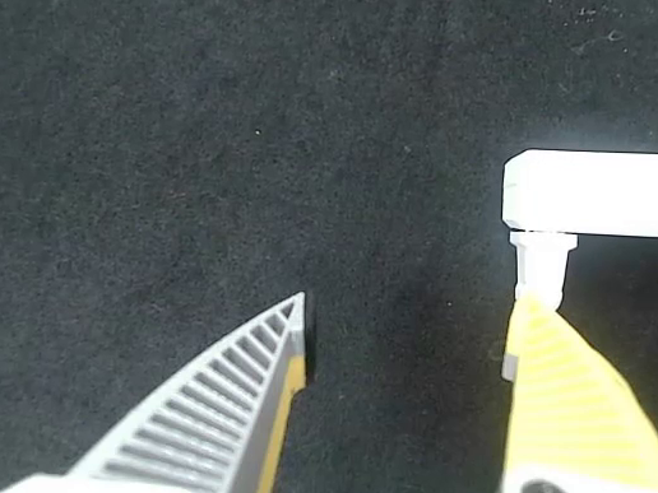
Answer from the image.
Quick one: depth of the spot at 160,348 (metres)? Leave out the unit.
0.169

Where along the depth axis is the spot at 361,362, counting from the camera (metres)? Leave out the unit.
0.168

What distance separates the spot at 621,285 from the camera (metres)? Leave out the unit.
0.170

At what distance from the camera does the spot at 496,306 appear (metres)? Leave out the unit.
0.169

